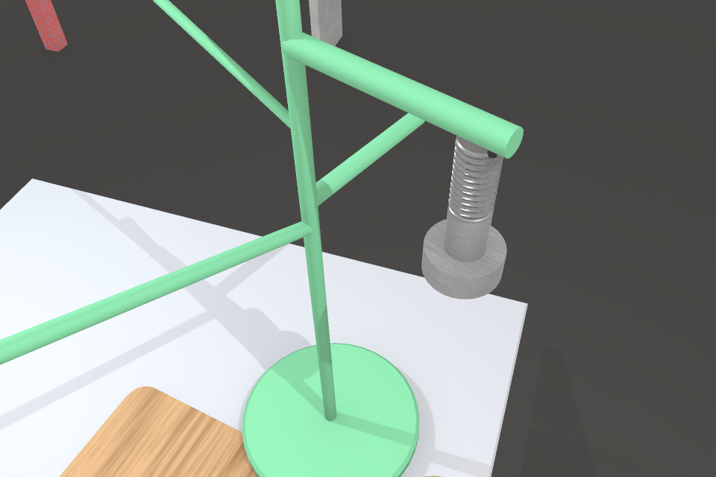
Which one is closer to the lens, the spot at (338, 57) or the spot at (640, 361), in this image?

the spot at (338, 57)

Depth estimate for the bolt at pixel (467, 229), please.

27.4 cm

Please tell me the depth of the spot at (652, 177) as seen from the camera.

184.5 cm

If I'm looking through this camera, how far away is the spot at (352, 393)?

55.8 cm

